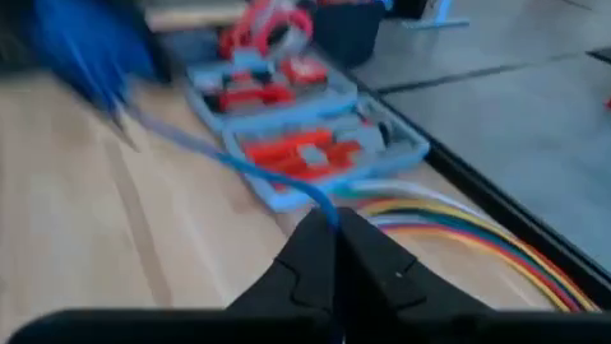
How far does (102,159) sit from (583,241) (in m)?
1.740

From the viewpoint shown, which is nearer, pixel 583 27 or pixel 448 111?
pixel 448 111

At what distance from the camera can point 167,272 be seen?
319mm

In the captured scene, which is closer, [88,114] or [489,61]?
[88,114]

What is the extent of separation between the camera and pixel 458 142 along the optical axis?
200.6cm

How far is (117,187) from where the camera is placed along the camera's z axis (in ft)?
1.243

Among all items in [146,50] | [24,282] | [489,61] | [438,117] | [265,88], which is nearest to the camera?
[146,50]

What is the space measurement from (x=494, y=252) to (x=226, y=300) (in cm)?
23.9

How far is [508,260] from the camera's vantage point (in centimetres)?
37.1

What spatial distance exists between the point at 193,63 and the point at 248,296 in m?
0.526

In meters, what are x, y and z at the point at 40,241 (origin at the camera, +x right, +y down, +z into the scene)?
(-0.211, 0.055, 0.323)

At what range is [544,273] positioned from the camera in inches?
14.21

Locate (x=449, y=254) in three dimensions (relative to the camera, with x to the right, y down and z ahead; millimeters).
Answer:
(128, 73, 373)

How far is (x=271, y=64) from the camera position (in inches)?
22.40

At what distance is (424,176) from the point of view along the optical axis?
17.72 inches

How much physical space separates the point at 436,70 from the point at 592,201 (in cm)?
120.5

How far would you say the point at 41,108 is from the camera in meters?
0.455

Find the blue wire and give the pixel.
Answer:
[222,158]
